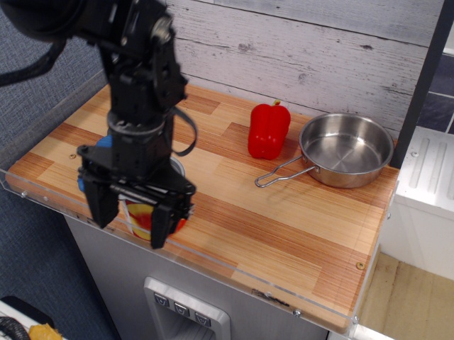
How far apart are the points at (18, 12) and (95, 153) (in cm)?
16.5
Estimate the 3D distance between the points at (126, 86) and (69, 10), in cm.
10.1
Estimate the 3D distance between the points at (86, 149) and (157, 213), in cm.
7.9
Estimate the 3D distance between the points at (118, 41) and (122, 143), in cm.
9.4
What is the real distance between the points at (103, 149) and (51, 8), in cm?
17.9
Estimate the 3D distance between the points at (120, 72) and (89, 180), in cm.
9.9
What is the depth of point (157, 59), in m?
0.265
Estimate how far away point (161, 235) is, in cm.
34.1
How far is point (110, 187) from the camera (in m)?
0.349
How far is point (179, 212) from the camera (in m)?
0.333
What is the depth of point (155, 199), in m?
0.336
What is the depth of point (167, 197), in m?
0.329
